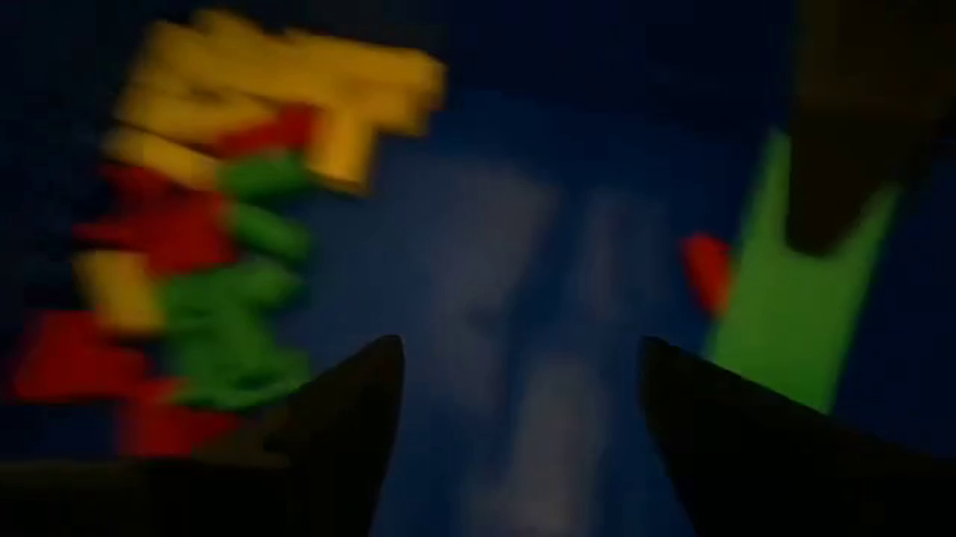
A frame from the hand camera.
To get to the red block at (x=75, y=366) in this view, which way must the green plastic block at (x=263, y=176) slide, left or right? Format: JSON
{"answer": "left"}
The yellow block at (x=111, y=270) is where the green plastic block at (x=263, y=176) has to end up. Which way does it move, left or right? Format: JSON
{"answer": "left"}
quick one: in the image, would the red block at (x=75, y=366) go down or up to get to the yellow block at (x=111, y=270)? Format: JSON
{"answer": "up"}
do the fingertips undershoot the red block at (x=75, y=366) when the gripper goes 8.7 cm forward? Format: JSON
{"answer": true}
